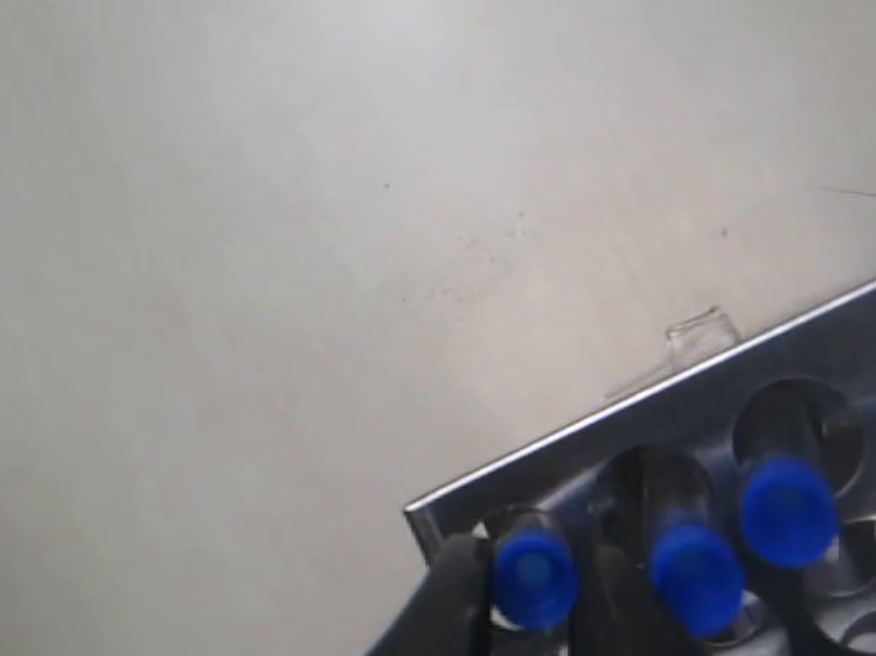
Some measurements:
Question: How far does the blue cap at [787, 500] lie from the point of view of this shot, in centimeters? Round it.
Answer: I'd estimate 10 cm.

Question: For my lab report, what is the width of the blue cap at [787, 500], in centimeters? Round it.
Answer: About 1 cm.

